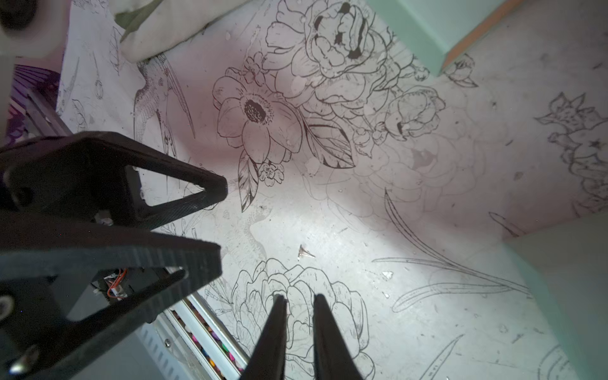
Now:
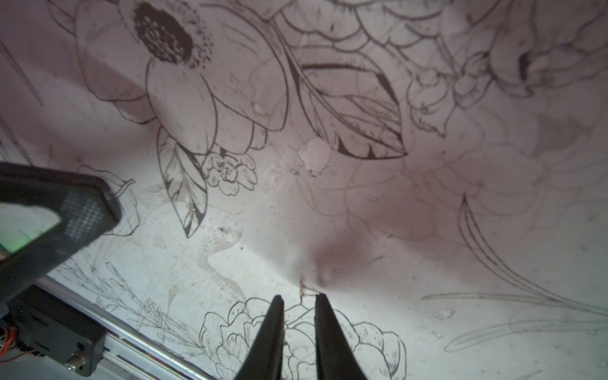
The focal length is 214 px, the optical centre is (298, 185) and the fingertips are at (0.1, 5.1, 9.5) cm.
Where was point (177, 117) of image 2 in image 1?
[252, 145]
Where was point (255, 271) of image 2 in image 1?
[275, 237]
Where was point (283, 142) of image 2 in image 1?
[298, 159]
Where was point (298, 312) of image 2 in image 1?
[297, 271]
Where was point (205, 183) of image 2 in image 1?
[258, 179]
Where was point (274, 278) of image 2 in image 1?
[285, 243]
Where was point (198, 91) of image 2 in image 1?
[264, 134]
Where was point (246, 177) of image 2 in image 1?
[278, 176]
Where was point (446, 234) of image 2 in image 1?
[380, 214]
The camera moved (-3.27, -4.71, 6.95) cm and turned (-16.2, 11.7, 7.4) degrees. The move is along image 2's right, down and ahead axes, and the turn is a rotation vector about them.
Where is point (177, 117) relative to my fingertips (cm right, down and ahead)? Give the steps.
Match in image 1: (252, 145)
Lens distortion: small
Corrected for the turn = (252, 145) rotated by (16.2, -11.7, -7.4) degrees = (186, 82)
Shift in y = 82 - 117 = -35 px
Pixels from centre = 82 - 185 = -103 px
Depth = (focal length * move down - pixels from centre * move ahead) / shift = (214 * (-4.71) - (-103) * 6.95) / (-35) = (-1007.94 - (-715.85)) / (-35) = -292.09 / (-35) = 8.3 cm
Right of the camera ~ -4.7 cm
Down from the camera ~ -2.5 cm
Offset = (right, down, depth) - fingertips = (-4.7, -2.5, 8.3) - (0.1, 5.1, 9.5) = (-4.8, -7.6, -1.2) cm
Would closing now pinch that exact spot? no
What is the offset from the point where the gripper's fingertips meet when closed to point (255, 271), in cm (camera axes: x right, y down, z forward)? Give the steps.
Match in image 1: (275, 237)
Lens distortion: small
Corrected for the turn = (275, 237) rotated by (16.2, -11.7, -7.4) degrees = (234, 182)
Shift in y = 182 - 271 = -89 px
Pixels from centre = 182 - 185 = -3 px
Depth = (focal length * move down - pixels from centre * move ahead) / shift = (214 * (-4.71) - (-3) * 6.95) / (-89) = (-1007.94 - (-20.85)) / (-89) = -987.09 / (-89) = 11.1 cm
Right of the camera ~ -2.3 cm
Down from the camera ~ 4.2 cm
Offset = (right, down, depth) - fingertips = (-2.3, 4.2, 11.1) - (0.1, 5.1, 9.5) = (-2.4, -0.9, 1.6) cm
Would closing now pinch that exact spot? no
